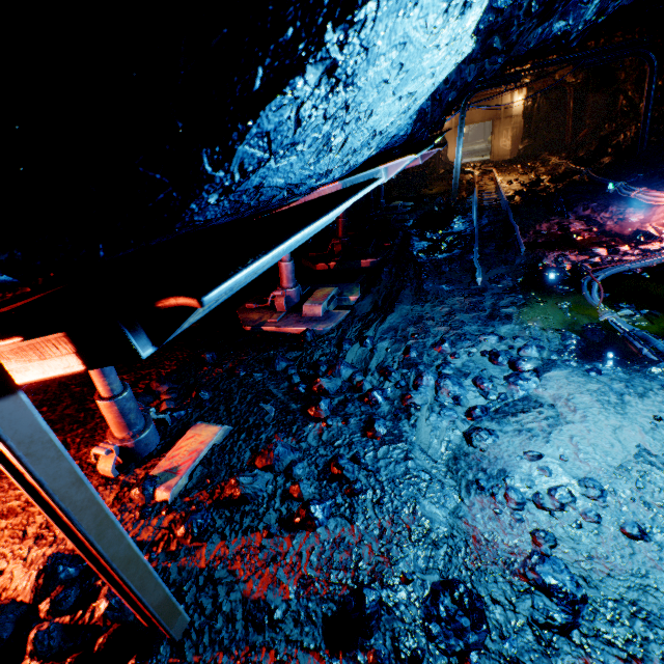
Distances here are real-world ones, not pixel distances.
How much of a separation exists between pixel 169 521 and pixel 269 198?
258 centimetres

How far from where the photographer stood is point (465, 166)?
21.2m

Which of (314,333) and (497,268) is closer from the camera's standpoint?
(314,333)

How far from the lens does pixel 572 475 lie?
2.47 meters

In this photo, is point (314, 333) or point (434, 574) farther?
point (314, 333)

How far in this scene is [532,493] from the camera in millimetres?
2406

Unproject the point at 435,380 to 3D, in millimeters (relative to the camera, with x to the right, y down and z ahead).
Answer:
(1139, 532, 3664)

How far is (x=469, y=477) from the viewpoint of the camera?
2.63 m

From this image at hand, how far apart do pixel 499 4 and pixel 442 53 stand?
411 cm

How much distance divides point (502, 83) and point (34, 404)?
1379 cm

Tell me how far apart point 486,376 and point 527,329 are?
1181mm

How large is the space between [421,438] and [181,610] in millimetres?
2143

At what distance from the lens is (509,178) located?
14.6m

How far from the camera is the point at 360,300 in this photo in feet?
19.4

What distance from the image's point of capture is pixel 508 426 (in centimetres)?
302

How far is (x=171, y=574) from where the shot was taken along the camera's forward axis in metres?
2.19

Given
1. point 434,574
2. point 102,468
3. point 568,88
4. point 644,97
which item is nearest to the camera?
point 434,574

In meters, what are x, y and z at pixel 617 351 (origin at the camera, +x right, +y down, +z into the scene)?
(3.27, 0.22, 3.80)

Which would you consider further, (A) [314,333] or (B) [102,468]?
(A) [314,333]

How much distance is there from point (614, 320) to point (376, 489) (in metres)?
3.93

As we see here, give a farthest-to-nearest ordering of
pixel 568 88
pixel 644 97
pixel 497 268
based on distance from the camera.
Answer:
1. pixel 568 88
2. pixel 644 97
3. pixel 497 268

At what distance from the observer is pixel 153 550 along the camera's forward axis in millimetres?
2275

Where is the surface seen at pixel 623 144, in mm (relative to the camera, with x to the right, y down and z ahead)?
(10163, -6540, 11594)
